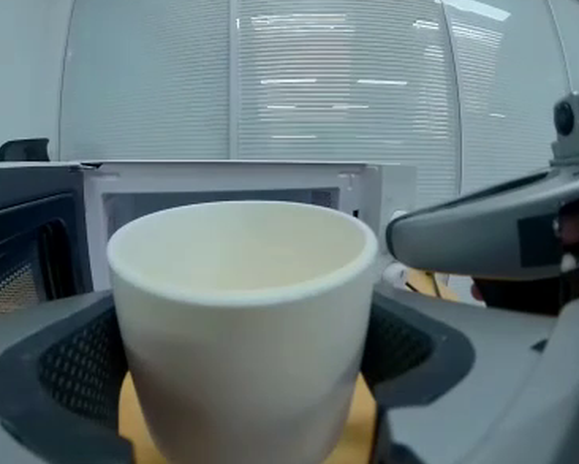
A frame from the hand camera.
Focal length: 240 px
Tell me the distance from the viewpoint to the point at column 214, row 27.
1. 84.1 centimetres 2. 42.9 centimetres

1

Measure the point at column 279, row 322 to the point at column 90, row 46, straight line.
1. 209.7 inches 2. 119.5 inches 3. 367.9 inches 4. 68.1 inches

4

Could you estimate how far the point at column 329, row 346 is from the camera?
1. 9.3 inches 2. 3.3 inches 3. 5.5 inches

2

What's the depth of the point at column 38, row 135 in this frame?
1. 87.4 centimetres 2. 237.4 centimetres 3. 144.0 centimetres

1

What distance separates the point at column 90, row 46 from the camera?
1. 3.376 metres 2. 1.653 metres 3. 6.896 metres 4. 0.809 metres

4

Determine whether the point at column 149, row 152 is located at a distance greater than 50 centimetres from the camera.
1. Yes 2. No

1

